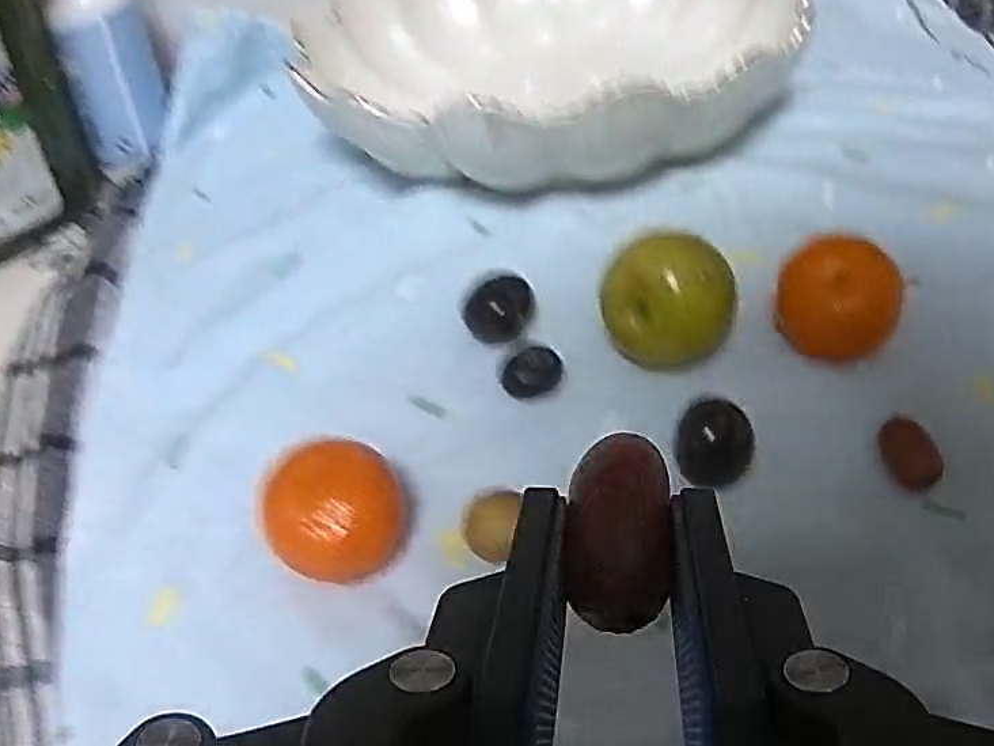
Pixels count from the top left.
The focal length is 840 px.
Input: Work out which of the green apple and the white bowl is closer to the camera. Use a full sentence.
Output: Of the green apple and the white bowl, the lower depth value goes to the green apple.
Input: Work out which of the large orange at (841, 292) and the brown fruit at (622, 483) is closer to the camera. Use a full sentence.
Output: Of the large orange at (841, 292) and the brown fruit at (622, 483), the lower depth value goes to the brown fruit.
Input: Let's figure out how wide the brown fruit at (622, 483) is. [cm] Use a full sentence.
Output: The width across the brown fruit at (622, 483) works out to 1.4 cm.
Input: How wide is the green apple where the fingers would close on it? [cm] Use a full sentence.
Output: The width across the green apple works out to 4.7 cm.
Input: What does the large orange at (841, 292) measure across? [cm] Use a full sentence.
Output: The breadth of the large orange at (841, 292) is about 4.5 cm.
